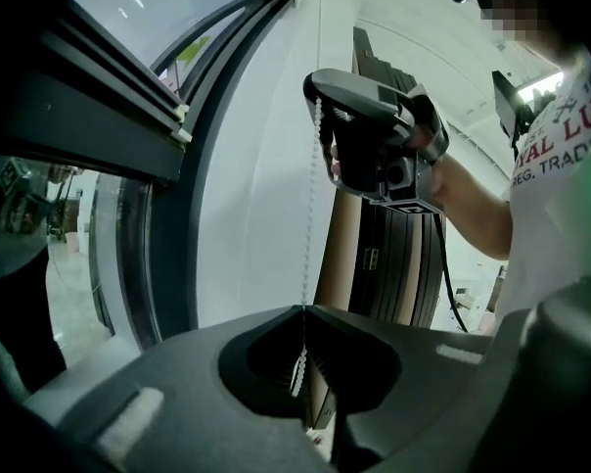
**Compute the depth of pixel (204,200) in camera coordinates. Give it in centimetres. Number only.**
25.3

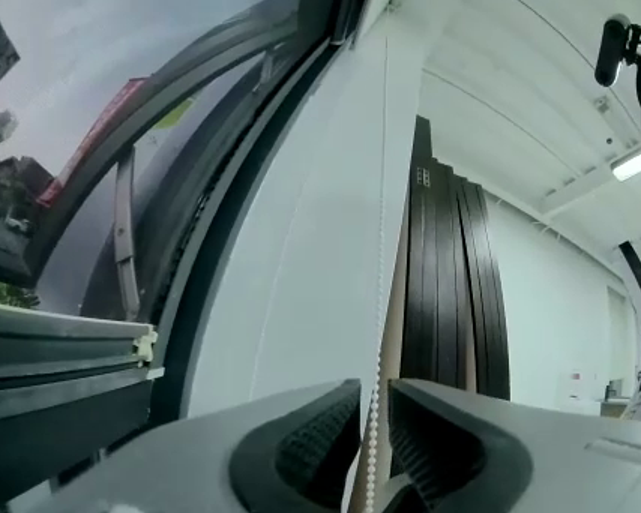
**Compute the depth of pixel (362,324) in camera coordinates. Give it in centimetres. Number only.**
31.3

